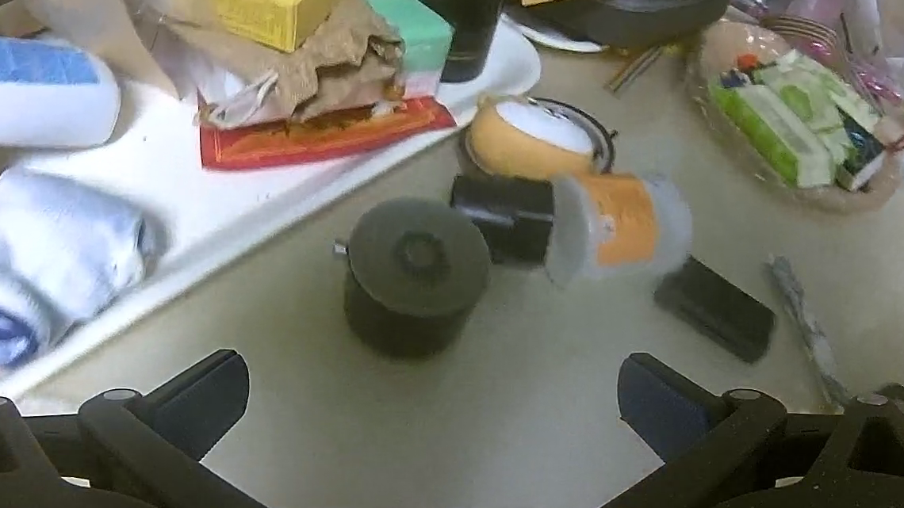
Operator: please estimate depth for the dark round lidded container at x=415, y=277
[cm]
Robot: It's 22.9 cm away.
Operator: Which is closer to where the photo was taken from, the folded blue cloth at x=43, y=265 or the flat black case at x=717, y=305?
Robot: The folded blue cloth, I think.
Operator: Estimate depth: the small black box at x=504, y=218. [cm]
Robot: Estimated at 26.3 cm.
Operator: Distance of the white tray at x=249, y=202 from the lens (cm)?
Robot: About 27.9 cm from the camera.
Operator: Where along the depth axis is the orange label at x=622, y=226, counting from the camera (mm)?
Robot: Looks like 255 mm.
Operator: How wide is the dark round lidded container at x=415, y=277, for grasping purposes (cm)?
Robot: I'd estimate 5.6 cm.
